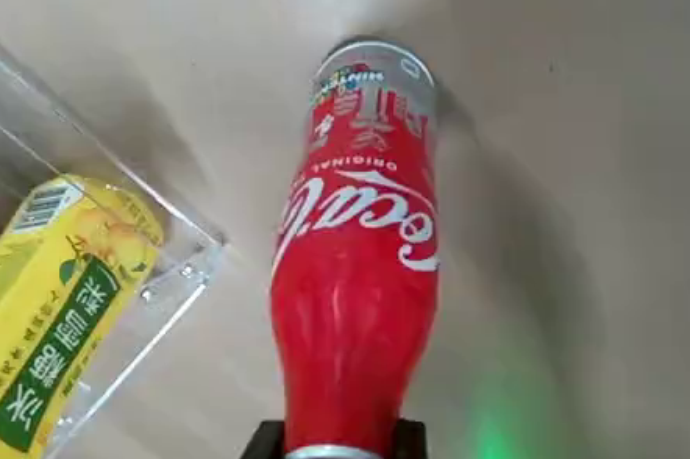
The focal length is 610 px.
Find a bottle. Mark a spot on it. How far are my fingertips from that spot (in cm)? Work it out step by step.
Where the fingertips would meet: pixel (342, 452), depth ≈ 15.6 cm
Bottle: pixel (353, 317), depth ≈ 14.5 cm
Forward = object depth - fingertip depth = 14.5 - 15.6 = -1.1 cm
Right of the fingertips ≈ 0.3 cm
Down from the fingertips ≈ -3.6 cm
Total distance = √(forward² + right² + down²) = √((-1.1)² + 0.3² + (-3.6)²) = 3.8 cm
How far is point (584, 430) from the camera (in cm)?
42.4
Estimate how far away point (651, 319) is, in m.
0.333
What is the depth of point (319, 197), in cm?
17.0
